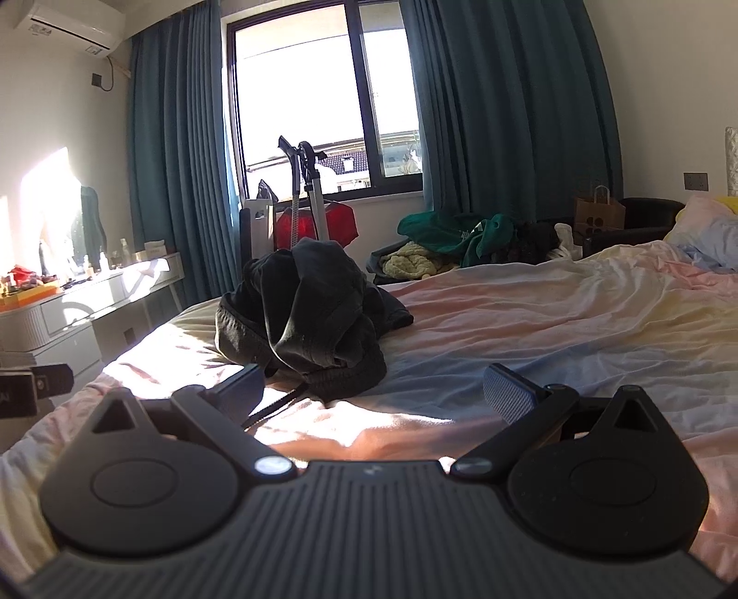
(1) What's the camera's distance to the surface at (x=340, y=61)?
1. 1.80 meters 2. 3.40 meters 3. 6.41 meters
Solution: 1
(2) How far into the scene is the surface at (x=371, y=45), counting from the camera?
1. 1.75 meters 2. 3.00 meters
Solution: 1
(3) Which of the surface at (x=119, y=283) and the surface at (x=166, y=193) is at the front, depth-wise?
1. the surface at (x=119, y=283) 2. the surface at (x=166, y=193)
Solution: 1
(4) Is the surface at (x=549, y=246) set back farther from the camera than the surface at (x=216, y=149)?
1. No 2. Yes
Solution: 1
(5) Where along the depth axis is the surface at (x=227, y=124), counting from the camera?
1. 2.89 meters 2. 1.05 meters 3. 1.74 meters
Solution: 3
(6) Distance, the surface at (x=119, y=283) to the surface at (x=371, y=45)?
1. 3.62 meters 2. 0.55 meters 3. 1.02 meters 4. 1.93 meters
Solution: 4
